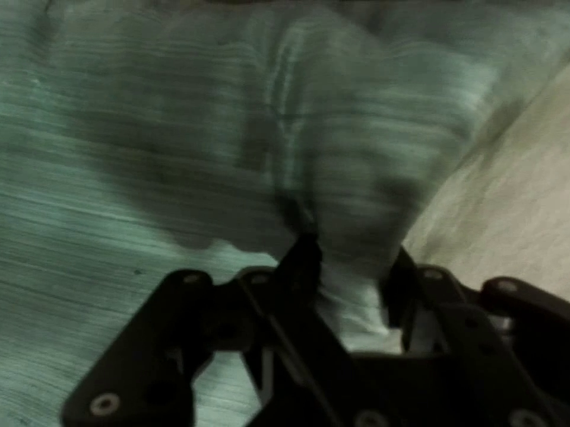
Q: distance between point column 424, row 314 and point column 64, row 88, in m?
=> Just about 0.158 meters.
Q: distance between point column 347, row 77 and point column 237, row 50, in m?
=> Just about 0.041 meters.
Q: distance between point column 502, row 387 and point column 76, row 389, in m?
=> Just about 0.078 meters.
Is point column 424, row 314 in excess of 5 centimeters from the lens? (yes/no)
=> Yes.
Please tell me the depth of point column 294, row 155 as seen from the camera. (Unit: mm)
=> 156 millimeters or so.
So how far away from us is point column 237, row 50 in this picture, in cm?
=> The camera is 15.5 centimeters from point column 237, row 50.
